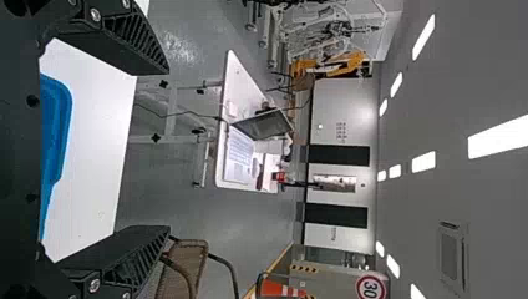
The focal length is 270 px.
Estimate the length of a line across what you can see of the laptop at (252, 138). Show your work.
True size: about 34.1 cm
Opposite edges: (224, 173), (275, 110)
Size in pixels = sqrt((275 - 224)^2 + (173 - 110)^2) = 81 px
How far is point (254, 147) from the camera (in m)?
1.514
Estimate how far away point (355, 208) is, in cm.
934.2
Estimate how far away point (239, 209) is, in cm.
347.1
